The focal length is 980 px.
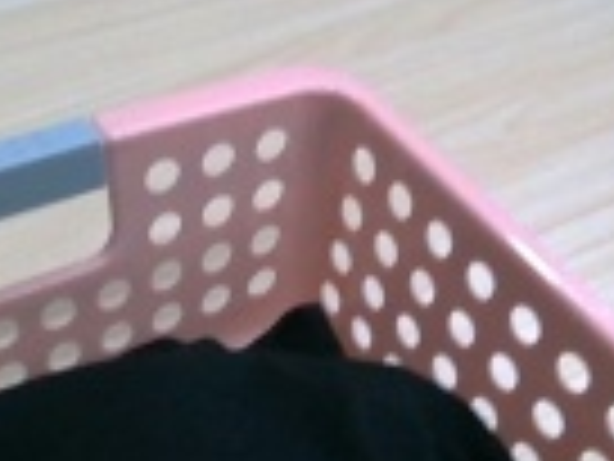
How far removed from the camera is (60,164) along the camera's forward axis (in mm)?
221

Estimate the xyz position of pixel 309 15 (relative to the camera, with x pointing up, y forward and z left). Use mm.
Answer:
(92, 435, 0)

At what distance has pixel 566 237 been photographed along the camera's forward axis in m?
0.346

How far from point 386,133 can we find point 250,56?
182 millimetres

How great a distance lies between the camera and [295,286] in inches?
11.19

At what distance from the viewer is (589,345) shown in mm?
202

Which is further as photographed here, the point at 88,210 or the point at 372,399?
the point at 88,210

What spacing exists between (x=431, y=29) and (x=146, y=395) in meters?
0.277

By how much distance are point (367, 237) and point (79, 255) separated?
4.29 inches

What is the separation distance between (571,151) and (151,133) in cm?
20.5

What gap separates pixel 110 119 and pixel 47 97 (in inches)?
6.09

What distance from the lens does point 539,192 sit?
363 millimetres

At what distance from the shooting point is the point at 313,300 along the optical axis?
0.938ft

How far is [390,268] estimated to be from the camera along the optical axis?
25.2cm

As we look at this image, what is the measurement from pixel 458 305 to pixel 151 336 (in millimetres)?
86

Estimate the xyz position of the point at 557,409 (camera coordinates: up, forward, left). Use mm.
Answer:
(-39, 214, -55)

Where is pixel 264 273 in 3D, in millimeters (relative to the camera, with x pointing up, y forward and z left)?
(-13, 278, 12)

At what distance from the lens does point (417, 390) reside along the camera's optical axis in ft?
0.725

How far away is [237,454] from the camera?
0.630 feet
